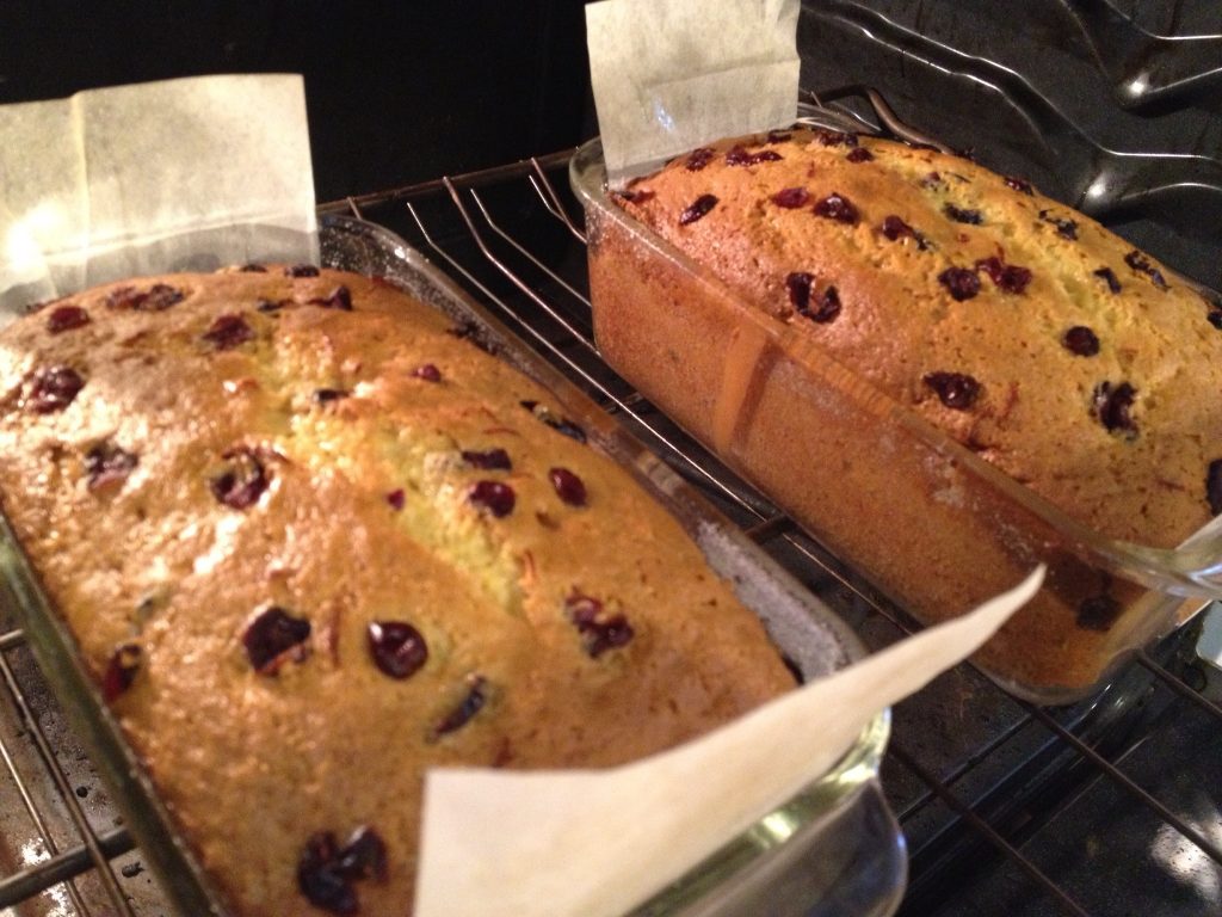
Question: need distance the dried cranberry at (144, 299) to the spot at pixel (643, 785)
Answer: 0.19 metres

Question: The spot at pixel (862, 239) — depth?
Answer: 0.43 metres

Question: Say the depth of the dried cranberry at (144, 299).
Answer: 0.39 metres

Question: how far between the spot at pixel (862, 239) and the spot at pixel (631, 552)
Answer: 0.13 metres

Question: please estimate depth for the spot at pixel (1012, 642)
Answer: 0.40 metres

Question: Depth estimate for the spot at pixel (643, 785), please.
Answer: 0.27 metres

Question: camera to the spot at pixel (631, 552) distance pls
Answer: 0.35 metres

